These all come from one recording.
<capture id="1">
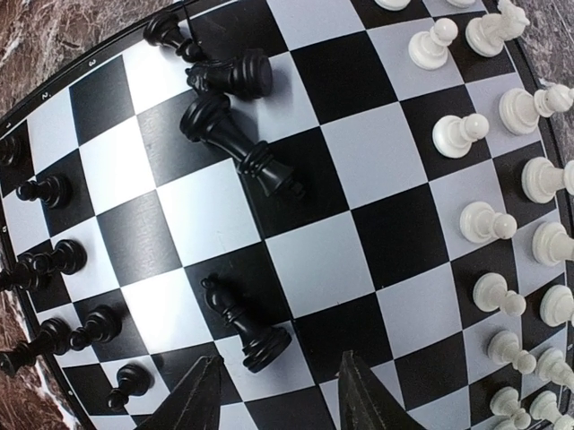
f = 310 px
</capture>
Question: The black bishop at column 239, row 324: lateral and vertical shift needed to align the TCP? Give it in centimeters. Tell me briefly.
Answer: 1.4 centimeters to the left and 0.8 centimeters up, then it's aligned.

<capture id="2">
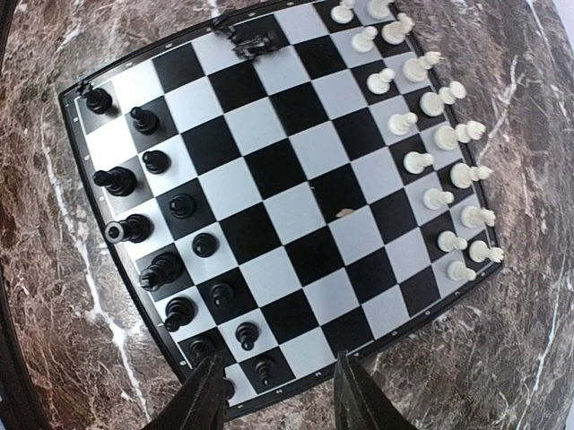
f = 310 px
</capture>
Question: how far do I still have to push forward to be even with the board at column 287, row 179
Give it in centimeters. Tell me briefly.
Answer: The board at column 287, row 179 is 12.7 centimeters ahead.

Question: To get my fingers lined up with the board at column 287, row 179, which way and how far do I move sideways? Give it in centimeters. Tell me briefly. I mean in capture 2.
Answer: It comes to 0.5 centimeters to the right.

